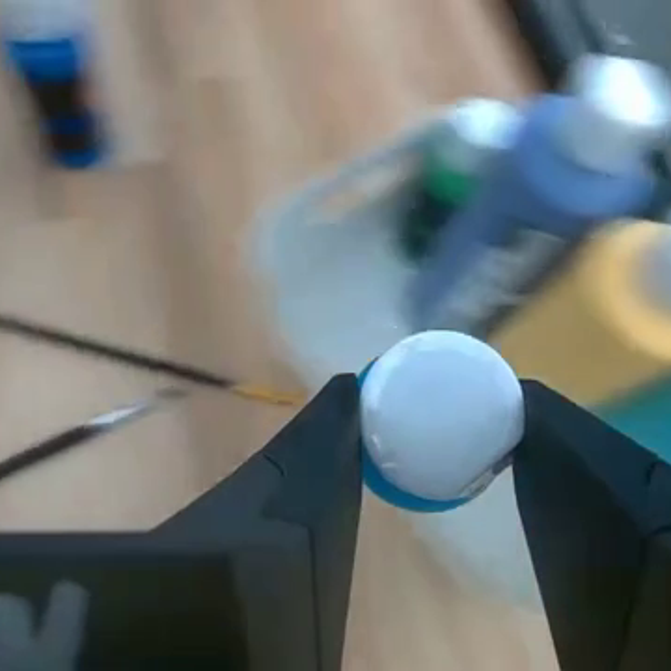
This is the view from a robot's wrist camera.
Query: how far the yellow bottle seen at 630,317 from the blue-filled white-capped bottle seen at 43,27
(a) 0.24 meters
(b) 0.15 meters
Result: a
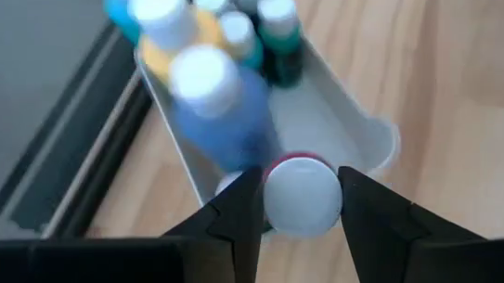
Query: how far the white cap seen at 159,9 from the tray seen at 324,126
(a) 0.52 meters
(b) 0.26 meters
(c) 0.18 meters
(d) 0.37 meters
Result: c
